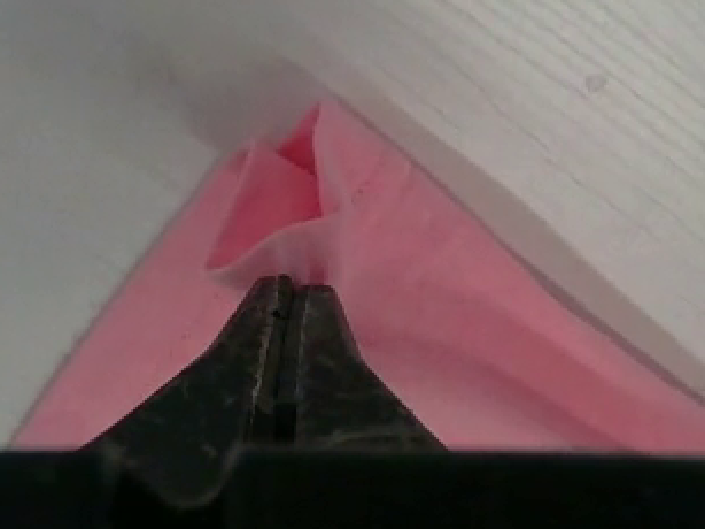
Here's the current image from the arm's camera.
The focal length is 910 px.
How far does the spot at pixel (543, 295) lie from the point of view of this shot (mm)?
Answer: About 199 millimetres.
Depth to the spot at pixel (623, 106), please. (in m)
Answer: 0.184 metres.
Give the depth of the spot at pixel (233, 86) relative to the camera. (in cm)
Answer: Its depth is about 17.8 centimetres.
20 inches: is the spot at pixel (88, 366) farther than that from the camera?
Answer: no
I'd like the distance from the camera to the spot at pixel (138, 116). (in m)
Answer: 0.179 metres.
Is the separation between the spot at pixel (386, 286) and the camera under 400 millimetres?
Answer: yes
